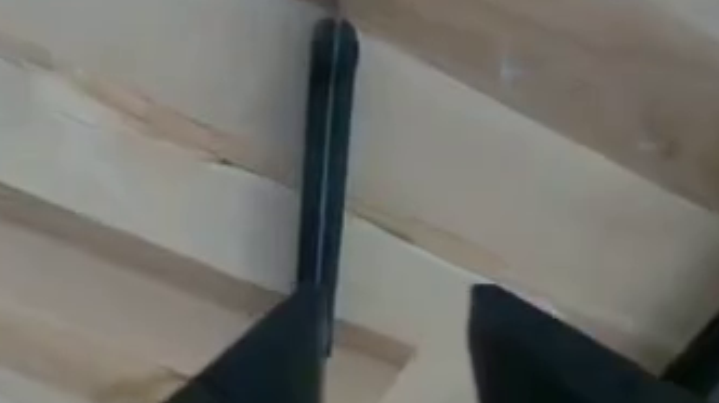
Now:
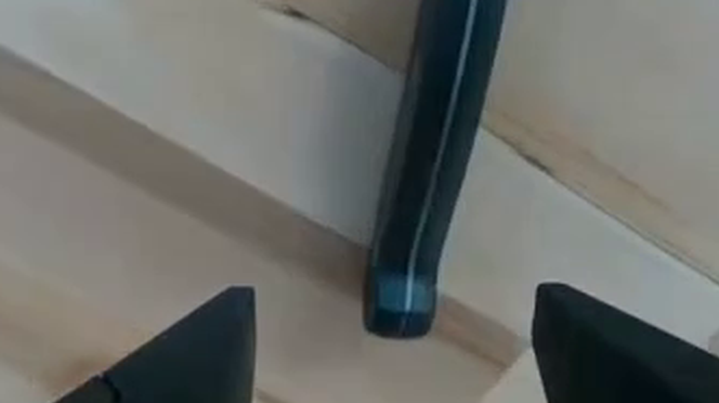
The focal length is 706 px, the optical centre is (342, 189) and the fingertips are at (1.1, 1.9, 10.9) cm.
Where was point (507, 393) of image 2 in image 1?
[406, 383]
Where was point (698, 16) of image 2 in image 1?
[495, 139]
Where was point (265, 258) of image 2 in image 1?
[226, 310]
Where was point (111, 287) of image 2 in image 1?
[130, 337]
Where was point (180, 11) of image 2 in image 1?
[153, 169]
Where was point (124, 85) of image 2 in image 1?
[123, 215]
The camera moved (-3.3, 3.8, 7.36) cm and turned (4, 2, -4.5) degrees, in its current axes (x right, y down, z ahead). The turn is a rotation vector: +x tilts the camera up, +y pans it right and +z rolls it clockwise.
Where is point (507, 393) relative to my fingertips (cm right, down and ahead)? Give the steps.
Same point in image 1: (406, 383)
Lens distortion: small
With the camera's turn undone = (406, 383) rotated by (-4, -2, 4.5) degrees = (365, 440)
Parallax in x = 365 - 507 = -142 px
Pixels from centre = 365 - 342 = 23 px
Depth = (focal length · move right - pixels from centre · move ahead) / parallax = (706 · (-3.3) - 23 · 7.36) / (-142) = (-2329.8 - 169.28) / (-142) = -2499.08 / (-142) = 17.6 cm
Right of the camera = (x - centre x) · depth / focal length = (507 - 342) · 17.6 / 706 = 4.1 cm
Down from the camera = (y - centre y) · depth / focal length = (393 - 189) · 17.6 / 706 = 5.1 cm
Offset = (right, down, depth) - fingertips = (4.1, 5.1, 17.6) - (1.1, 1.9, 10.9) = (3.0, 3.2, 6.7) cm
If I closed now, would that point be between the fingertips? no
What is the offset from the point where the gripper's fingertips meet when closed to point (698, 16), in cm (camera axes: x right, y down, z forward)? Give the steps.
Same point in image 1: (495, 139)
Lens distortion: small
With the camera's turn undone = (495, 139) rotated by (-4, -2, 4.5) degrees = (471, 200)
Parallax in x = 471 - 698 = -227 px
Pixels from centre = 471 - 342 = 129 px
Depth = (focal length · move right - pixels from centre · move ahead) / parallax = (706 · (-3.3) - 129 · 7.36) / (-227) = (-2329.8 - 949.44) / (-227) = -3279.24 / (-227) = 14.4 cm
Right of the camera = (x - centre x) · depth / focal length = (698 - 342) · 14.4 / 706 = 7.3 cm
Down from the camera = (y - centre y) · depth / focal length = (16 - 189) · 14.4 / 706 = -3.5 cm
Offset = (right, down, depth) - fingertips = (7.3, -3.5, 14.4) - (1.1, 1.9, 10.9) = (6.2, -5.4, 3.5) cm
If I closed now, would that point be between the fingertips? no
